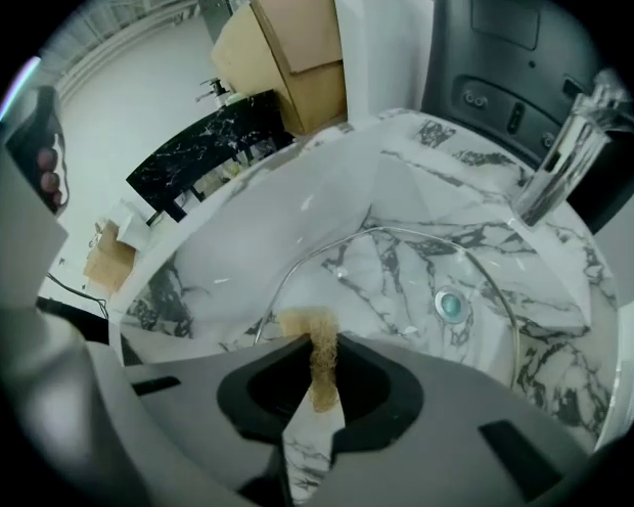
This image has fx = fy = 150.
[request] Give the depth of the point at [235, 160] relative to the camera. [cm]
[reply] 44.4 cm
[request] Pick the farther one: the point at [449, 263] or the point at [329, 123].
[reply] the point at [329, 123]
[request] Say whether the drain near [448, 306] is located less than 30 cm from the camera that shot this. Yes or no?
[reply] yes
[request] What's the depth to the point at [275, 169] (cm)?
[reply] 10.5 cm
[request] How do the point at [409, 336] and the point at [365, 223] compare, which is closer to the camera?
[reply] the point at [409, 336]
